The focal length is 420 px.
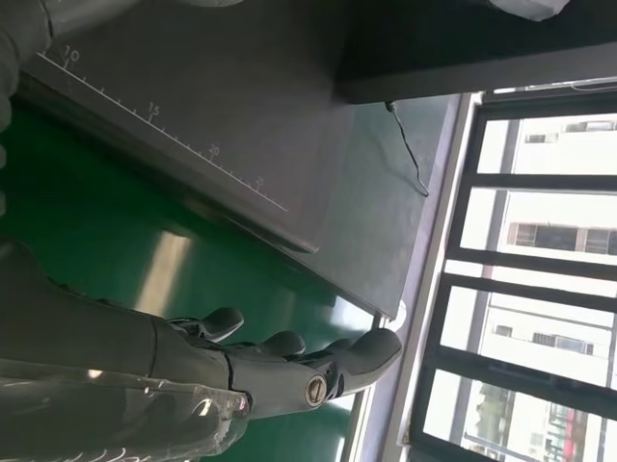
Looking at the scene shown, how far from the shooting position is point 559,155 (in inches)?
109.99

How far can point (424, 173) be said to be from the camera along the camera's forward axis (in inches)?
25.97

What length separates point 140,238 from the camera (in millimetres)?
299

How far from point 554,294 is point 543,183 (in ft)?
2.393

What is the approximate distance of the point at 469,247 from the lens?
2829 millimetres

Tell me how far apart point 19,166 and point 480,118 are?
3.128m

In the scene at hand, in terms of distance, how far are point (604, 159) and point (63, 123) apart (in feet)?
10.482

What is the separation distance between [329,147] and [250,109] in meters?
0.106

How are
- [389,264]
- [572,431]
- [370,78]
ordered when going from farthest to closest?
[572,431] > [389,264] > [370,78]

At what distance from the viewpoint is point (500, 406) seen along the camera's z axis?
2.417 m

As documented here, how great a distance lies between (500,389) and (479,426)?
251 millimetres

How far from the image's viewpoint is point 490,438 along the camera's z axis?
2.389 m

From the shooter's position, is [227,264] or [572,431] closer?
[227,264]

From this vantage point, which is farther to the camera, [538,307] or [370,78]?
[538,307]

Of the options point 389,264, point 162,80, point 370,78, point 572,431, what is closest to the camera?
point 162,80

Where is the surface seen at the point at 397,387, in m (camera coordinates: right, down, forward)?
(0.497, 0.878, 2.330)

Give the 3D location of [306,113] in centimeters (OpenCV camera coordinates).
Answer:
(-0.2, -9.8, 34.8)

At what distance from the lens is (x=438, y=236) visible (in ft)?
8.268

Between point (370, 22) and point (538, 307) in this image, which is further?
point (538, 307)

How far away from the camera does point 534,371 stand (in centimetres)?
238.5

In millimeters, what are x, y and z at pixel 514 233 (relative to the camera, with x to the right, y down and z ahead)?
(1335, 17, 2753)

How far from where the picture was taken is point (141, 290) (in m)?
0.306

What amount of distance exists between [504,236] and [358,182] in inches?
101.88
